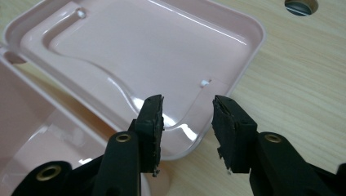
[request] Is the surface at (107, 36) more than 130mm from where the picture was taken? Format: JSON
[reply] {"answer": true}
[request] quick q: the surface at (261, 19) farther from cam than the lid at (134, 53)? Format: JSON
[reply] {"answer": true}
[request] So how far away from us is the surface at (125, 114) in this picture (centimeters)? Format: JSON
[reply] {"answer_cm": 15.4}
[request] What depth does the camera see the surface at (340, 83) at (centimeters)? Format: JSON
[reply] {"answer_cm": 23.6}
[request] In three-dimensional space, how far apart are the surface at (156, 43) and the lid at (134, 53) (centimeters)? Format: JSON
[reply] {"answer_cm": 2.5}
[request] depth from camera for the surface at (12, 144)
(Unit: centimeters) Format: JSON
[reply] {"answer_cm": 24.0}
